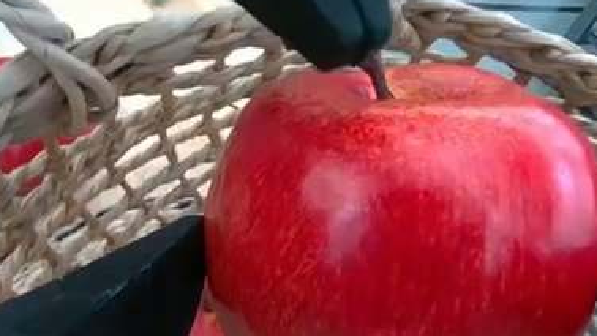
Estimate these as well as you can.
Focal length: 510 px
How far from the camera would you say the red apple at column 407, row 238 is (centimetres)? Reply in plain English. -> The camera sees the red apple at column 407, row 238 at a depth of 7.5 centimeters.
